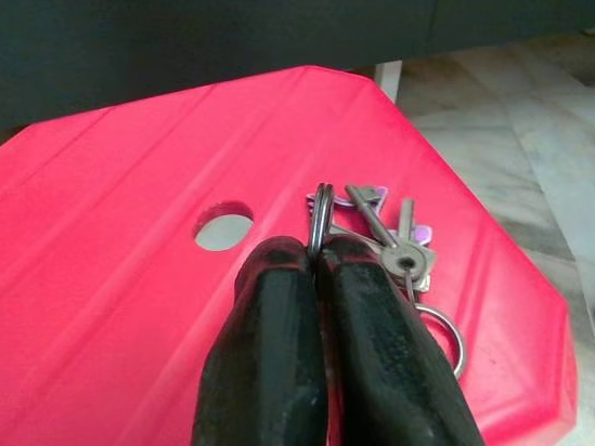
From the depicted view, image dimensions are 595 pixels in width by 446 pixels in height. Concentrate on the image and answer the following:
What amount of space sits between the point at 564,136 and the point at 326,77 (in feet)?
2.748

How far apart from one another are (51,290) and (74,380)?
0.165 feet

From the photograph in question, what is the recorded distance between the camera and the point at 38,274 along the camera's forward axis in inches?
8.27

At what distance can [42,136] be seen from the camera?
0.277 m

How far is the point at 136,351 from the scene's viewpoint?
0.181 m

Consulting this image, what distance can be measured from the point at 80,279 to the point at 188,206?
2.48 inches

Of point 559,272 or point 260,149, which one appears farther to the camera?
point 559,272

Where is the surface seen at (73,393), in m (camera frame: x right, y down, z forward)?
(-0.088, 0.067, 0.170)

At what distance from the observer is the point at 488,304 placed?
178 mm

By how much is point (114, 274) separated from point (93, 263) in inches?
0.55

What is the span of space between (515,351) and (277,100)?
20.2 centimetres

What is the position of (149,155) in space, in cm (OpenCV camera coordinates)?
(-8.8, -4.0, 26.0)

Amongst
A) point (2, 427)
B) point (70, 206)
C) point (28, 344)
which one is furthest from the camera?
point (70, 206)

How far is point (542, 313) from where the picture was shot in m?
0.176

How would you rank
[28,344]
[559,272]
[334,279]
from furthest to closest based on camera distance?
[559,272] → [28,344] → [334,279]

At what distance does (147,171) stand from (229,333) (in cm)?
20.7

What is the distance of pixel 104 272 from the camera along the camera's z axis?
0.685 feet

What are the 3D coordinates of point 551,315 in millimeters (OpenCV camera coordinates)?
(102, 37, 176)

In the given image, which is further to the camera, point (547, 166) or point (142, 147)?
point (547, 166)

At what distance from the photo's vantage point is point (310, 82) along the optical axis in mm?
299

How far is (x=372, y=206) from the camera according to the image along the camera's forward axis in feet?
0.703

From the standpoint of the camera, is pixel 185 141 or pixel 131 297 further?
pixel 185 141

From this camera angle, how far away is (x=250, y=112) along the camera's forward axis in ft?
0.921
